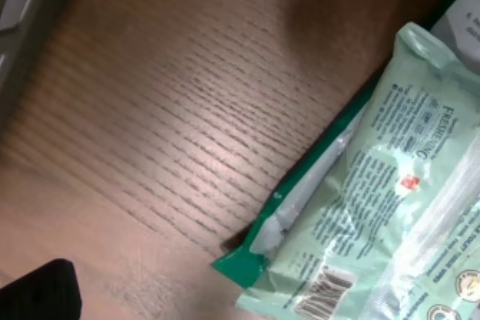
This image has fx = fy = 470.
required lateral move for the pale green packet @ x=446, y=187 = right
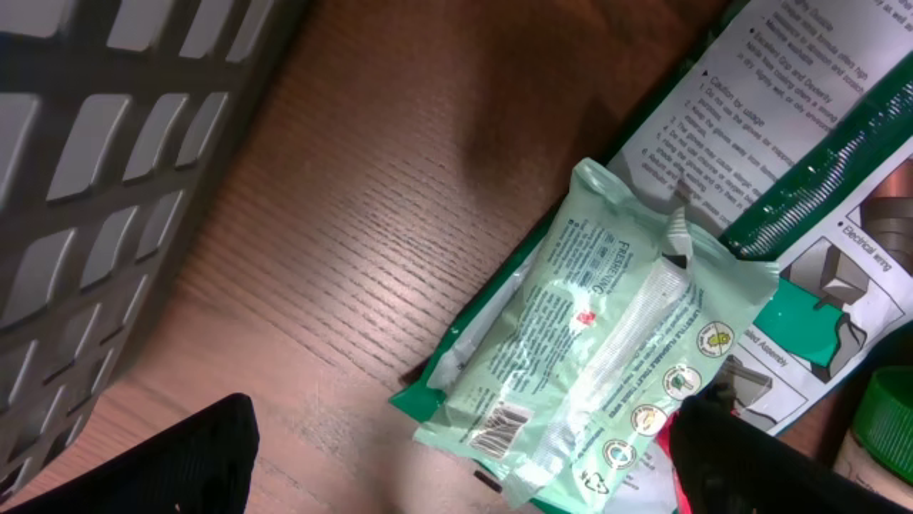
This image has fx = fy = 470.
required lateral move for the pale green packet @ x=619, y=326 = right
